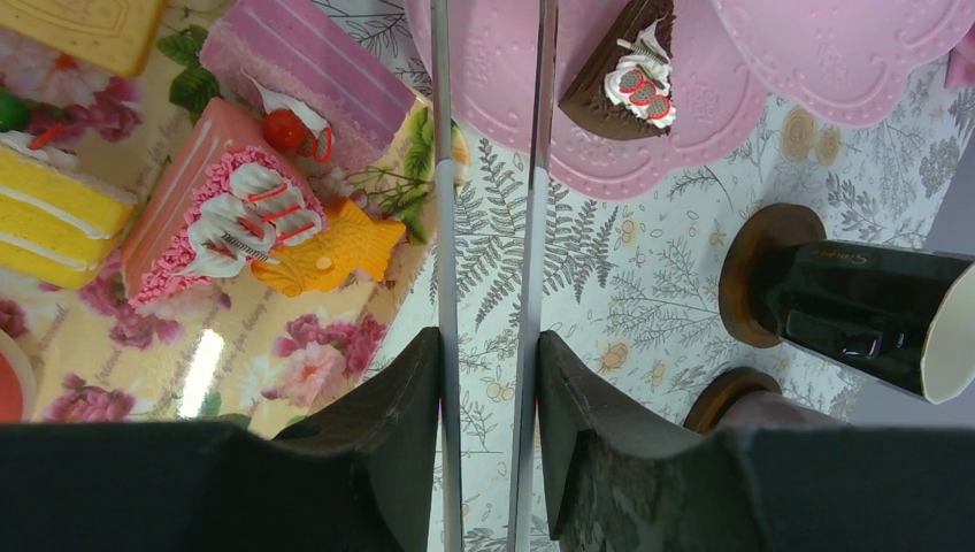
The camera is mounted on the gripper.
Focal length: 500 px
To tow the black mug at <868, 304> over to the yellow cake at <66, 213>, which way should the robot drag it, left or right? left
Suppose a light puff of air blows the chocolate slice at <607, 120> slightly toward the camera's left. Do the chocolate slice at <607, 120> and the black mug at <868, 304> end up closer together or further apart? further apart
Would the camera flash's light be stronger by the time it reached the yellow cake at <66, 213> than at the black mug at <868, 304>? yes
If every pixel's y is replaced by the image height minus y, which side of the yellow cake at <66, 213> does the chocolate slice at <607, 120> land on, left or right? right
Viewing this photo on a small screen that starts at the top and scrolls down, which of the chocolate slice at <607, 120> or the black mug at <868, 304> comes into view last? the black mug
